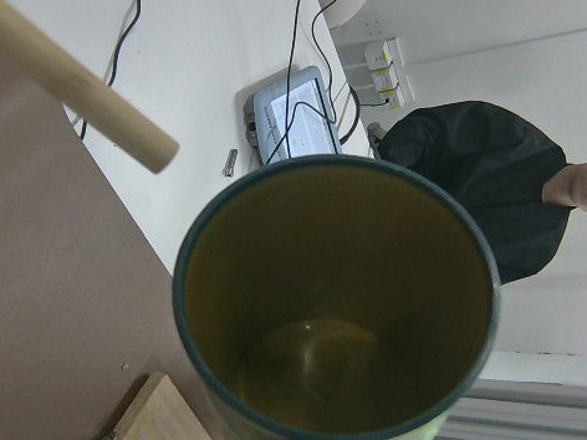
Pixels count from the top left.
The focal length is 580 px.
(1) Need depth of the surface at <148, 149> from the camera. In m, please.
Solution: 0.134m
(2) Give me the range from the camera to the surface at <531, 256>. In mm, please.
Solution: 1639mm
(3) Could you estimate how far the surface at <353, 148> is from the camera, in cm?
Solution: 110.2cm
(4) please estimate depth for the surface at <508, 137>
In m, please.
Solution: 1.551m
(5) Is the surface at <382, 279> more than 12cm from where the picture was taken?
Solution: yep
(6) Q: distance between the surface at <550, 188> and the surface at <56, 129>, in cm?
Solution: 145.5cm
